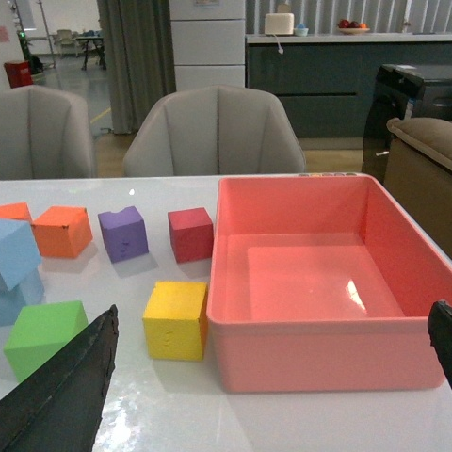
Estimate how much forward motion is left before the fingertips draw even with the pink bin near (340, 282). Tell me briefly.
Approx. 13.4 inches.
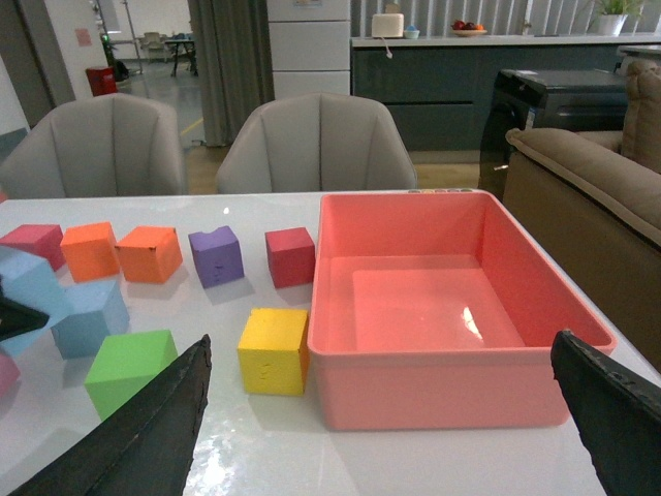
Estimate how much forward motion is left before the fingertips draw even with the pink bin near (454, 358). Tell me briefly.
Approx. 6.2 inches.
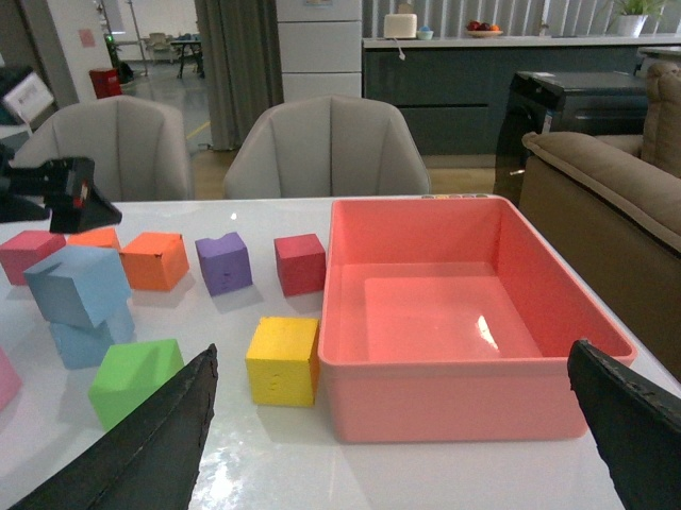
Estimate how much forward motion is left before the fingertips draw even with the red bin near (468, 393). Tell me briefly.
Approx. 6.3 inches.
